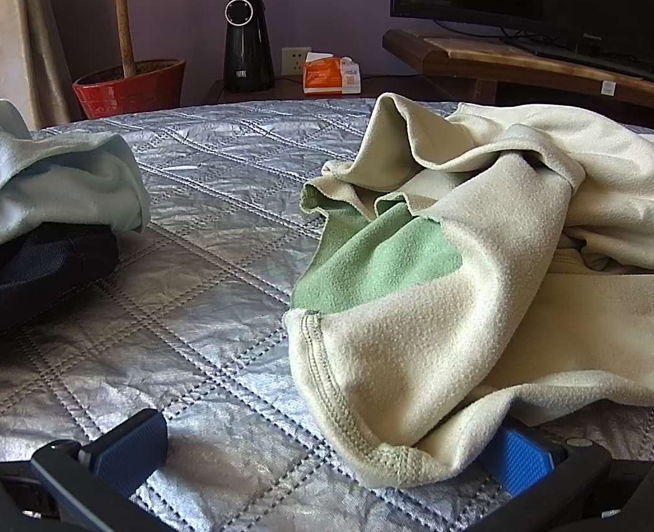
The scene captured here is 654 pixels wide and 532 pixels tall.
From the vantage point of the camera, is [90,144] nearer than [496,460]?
No

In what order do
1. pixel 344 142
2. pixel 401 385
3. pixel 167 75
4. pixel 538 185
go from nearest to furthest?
pixel 401 385 < pixel 538 185 < pixel 344 142 < pixel 167 75

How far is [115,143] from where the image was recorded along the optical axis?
0.747 feet

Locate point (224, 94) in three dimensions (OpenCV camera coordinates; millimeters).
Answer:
(-245, -417, 1071)

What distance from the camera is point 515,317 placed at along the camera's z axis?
14.6cm

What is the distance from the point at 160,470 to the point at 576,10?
51.00 inches

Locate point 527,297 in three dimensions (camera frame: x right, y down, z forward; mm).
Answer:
(69, 10, 153)

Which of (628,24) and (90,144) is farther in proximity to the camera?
(628,24)

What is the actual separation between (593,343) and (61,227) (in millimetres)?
240

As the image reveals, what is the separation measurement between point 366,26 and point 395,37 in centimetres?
13.7

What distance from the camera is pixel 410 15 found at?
966 mm

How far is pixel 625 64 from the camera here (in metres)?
1.042

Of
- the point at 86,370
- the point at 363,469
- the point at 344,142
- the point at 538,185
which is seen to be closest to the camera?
the point at 363,469

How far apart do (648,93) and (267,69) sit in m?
0.959

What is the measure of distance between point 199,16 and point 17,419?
51.03 inches

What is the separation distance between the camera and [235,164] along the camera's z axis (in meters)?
0.343

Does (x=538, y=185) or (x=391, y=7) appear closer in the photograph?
(x=538, y=185)

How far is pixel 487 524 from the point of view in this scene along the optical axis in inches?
2.48

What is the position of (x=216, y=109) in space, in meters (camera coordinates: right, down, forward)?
(-0.115, -0.166, 0.468)

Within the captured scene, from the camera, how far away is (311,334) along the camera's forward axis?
14.5cm

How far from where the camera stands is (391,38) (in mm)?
1155

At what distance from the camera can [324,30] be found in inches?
48.31

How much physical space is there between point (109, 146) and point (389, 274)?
0.522ft
